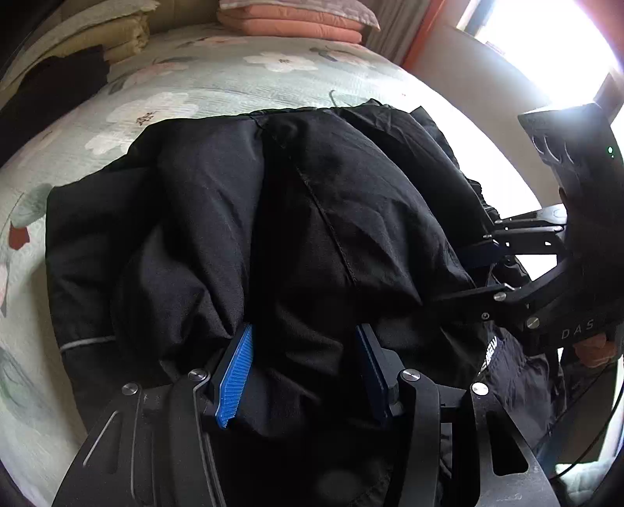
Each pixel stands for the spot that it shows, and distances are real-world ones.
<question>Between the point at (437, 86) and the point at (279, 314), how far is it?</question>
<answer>approx. 176.9 cm</answer>
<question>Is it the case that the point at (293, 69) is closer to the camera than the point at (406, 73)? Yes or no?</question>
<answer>yes</answer>
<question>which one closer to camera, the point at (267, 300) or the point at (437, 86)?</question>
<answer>the point at (267, 300)</answer>
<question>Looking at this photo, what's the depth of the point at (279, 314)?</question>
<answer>approx. 11.0 cm</answer>
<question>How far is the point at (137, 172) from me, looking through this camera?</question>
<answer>approx. 13.2 cm</answer>
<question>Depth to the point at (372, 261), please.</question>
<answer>approx. 11.1 cm</answer>
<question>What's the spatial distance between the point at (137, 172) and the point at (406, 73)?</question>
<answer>approx. 106.1 cm</answer>
